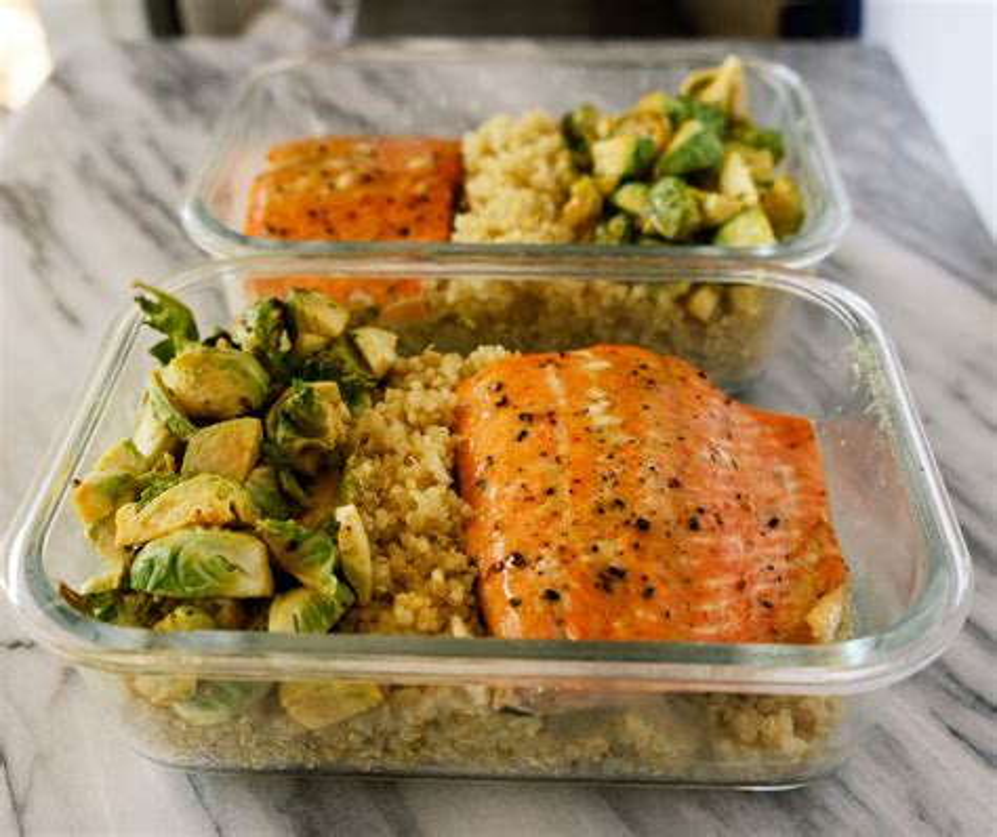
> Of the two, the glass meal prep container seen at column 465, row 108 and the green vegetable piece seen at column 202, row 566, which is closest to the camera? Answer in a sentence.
The nearer one is the green vegetable piece.
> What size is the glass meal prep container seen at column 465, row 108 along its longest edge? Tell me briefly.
Estimated 20.7 cm.
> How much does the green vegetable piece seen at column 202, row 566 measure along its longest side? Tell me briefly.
About 2.9 cm, I think.
